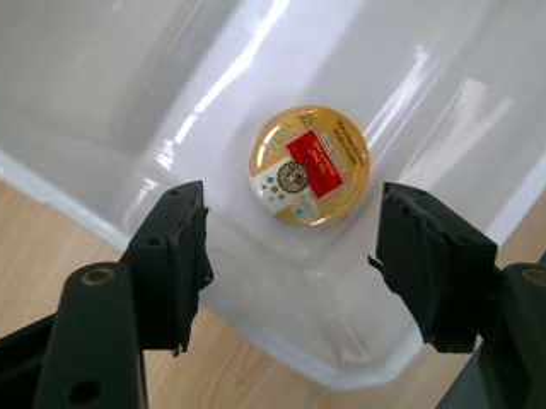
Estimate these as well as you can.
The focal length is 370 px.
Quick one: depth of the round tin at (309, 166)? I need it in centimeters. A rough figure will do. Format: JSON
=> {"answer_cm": 22}
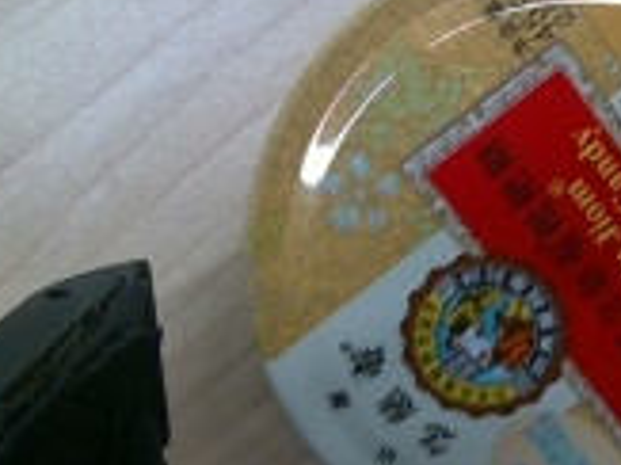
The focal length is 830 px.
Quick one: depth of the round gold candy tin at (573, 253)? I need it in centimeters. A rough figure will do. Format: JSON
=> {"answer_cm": 8}
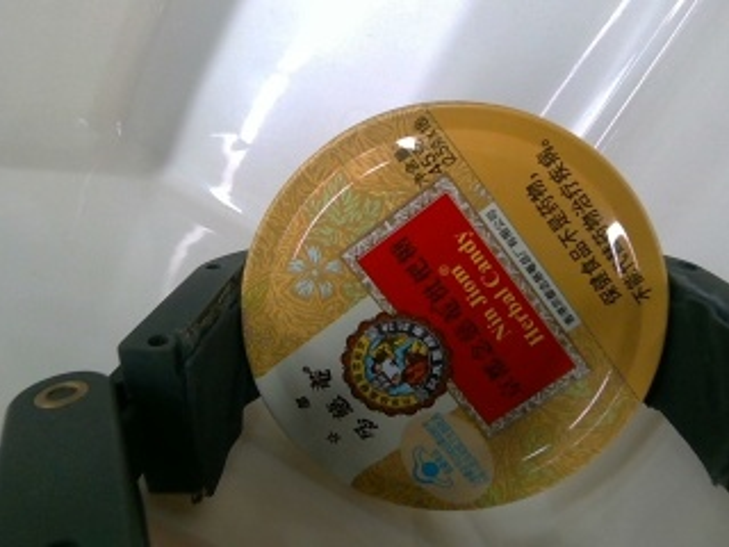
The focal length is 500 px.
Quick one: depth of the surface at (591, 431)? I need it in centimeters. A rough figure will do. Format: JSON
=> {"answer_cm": 7}
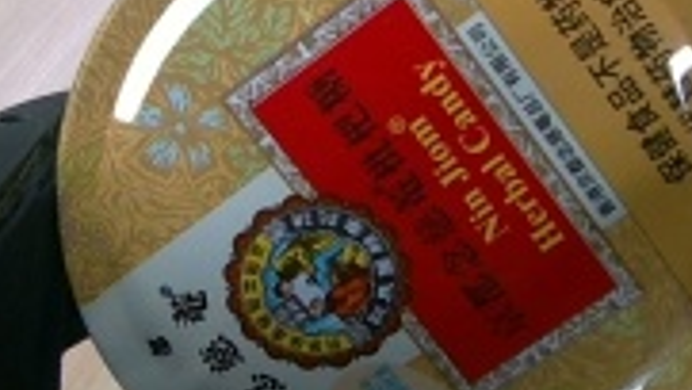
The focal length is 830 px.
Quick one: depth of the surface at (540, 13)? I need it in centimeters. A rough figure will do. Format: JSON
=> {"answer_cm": 7}
